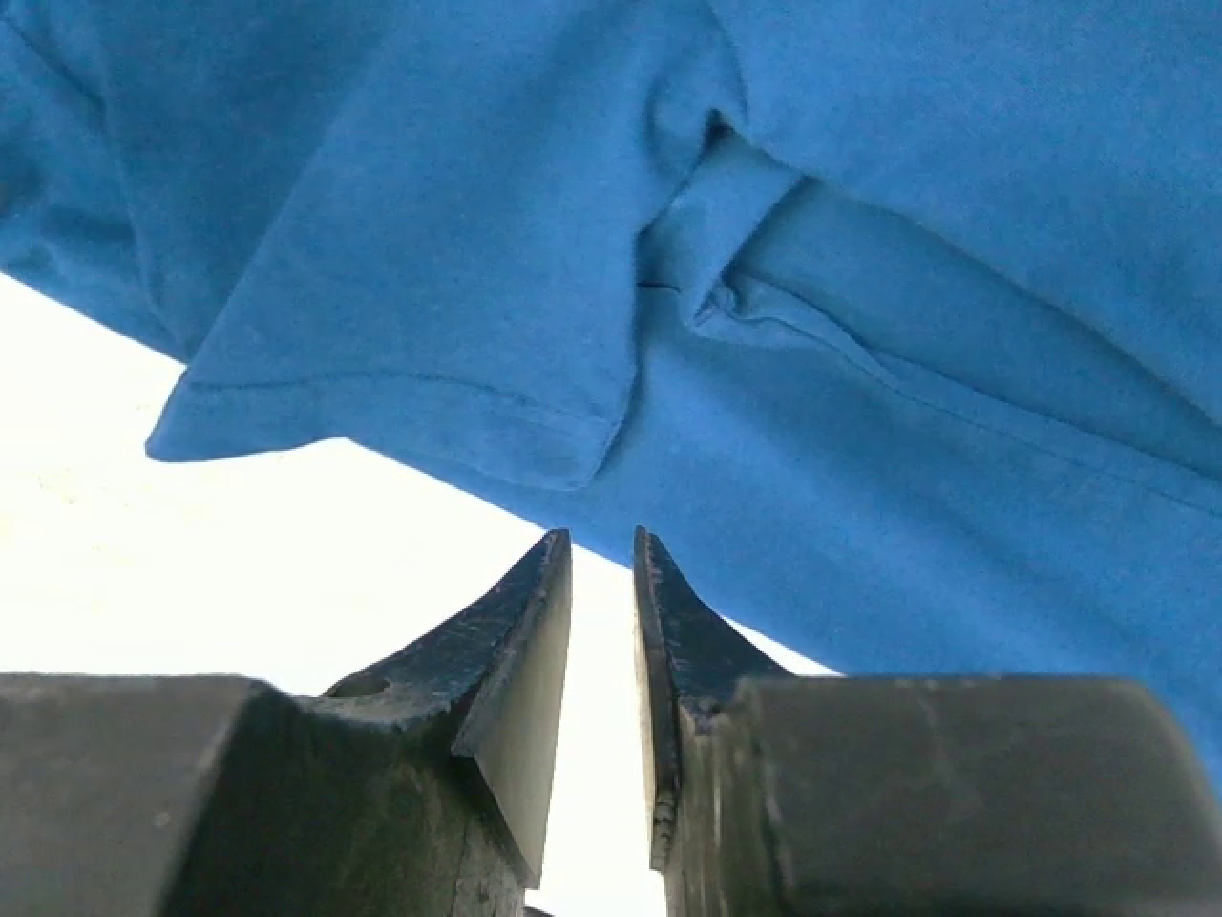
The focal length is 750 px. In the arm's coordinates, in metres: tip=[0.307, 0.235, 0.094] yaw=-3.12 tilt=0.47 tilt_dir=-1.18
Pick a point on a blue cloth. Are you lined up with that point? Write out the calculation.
Blue cloth: pixel (829, 291)
Spot straight below the gripper: (657, 412)
Offset right in the picture ≈ 0.044 m
Offset up in the picture ≈ 0.036 m
Picture right, in the arm's axes = (cos(yaw), sin(yaw)) = (cos(-3.12), sin(-3.12)) = (-1.000, -0.022)
Picture up, in the arm's axes = (-sin(yaw), cos(yaw)) = (0.022, -1.000)
Move = offset right × picture right + offset up × picture up = 0.044 × (-1.000, -0.022) + 0.036 × (0.022, -1.000) = (-0.043, -0.037) m
New position = tip + move = (0.307, 0.235) + (-0.043, -0.037) = (0.264, 0.198) m
Distance to move = √((-0.043)² + (-0.037)²) = 0.057 m
Lined up (within 0.02 m)? 0.057 ≥ 0.02, so no
